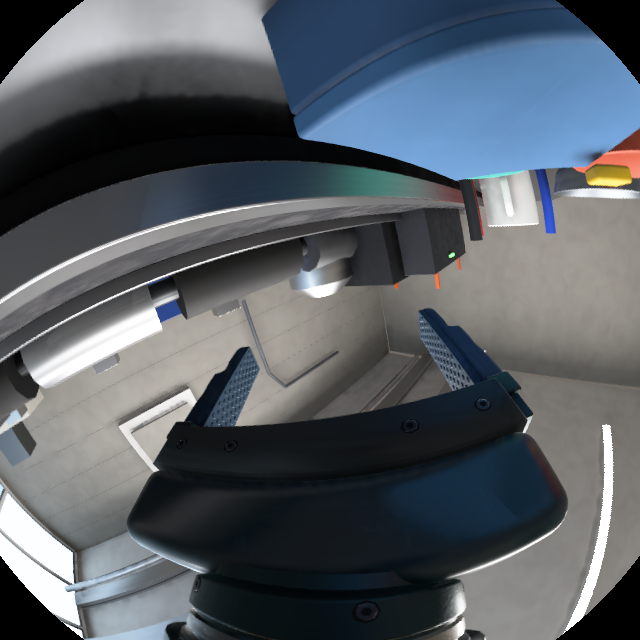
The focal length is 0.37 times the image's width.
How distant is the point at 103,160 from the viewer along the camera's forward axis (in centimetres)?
6.3

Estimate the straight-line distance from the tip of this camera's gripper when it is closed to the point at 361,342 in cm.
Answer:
520.5

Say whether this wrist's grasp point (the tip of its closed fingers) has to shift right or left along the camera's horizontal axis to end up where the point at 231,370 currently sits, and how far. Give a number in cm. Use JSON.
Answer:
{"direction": "left", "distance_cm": 6.0}

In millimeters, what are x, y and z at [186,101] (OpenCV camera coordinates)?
(-60, -97, 63)

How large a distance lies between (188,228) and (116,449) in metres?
3.863

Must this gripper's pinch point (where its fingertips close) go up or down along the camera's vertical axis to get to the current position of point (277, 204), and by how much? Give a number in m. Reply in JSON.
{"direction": "up", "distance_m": 0.072}

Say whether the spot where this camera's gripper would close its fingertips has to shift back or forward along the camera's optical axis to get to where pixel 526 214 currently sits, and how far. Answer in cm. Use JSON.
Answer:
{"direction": "forward", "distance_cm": 6.5}

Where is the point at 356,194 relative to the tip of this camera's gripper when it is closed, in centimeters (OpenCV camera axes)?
(1.5, -9.8, -0.9)

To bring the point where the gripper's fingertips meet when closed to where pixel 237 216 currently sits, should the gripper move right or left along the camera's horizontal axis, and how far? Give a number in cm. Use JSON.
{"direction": "left", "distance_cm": 5.0}

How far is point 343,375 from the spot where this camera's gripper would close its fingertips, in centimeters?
495.4

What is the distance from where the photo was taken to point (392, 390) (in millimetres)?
4262

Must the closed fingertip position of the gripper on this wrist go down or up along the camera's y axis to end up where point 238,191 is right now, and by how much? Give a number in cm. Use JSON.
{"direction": "up", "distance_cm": 7.2}

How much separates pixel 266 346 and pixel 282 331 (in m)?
0.372

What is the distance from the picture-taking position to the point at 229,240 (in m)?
0.370

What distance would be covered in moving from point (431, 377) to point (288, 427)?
17.159 ft

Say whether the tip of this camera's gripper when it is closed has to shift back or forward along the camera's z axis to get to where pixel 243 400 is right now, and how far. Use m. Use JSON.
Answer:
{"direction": "back", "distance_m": 0.022}

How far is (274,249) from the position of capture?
2.020ft

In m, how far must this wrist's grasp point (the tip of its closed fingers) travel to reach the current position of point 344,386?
5.073

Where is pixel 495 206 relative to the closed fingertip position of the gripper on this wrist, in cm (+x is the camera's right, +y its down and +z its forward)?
(23.7, -17.4, 9.5)

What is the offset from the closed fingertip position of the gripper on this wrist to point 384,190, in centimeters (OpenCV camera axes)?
(4.1, -11.6, 1.2)
